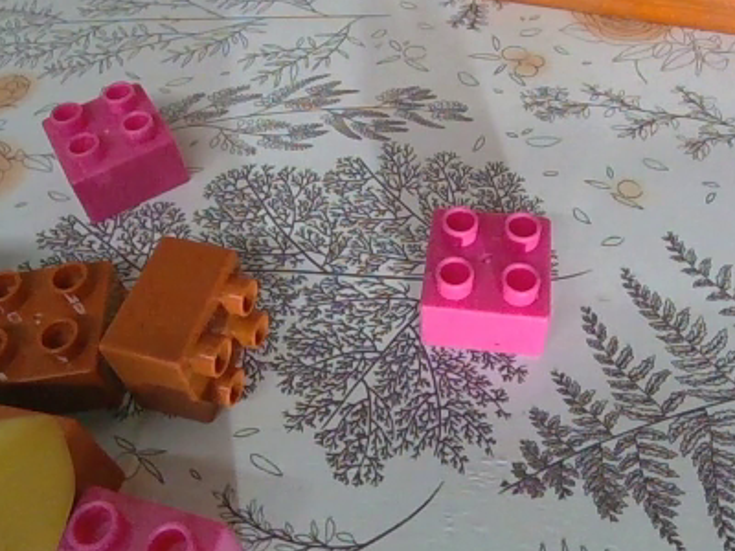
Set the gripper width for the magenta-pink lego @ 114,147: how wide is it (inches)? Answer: 1.2 inches
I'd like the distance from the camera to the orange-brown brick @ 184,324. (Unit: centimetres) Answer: I'd say 15.8 centimetres.
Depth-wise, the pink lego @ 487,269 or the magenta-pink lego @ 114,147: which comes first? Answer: The pink lego.
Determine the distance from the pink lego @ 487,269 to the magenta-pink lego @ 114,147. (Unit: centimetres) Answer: That's roughly 11.5 centimetres.
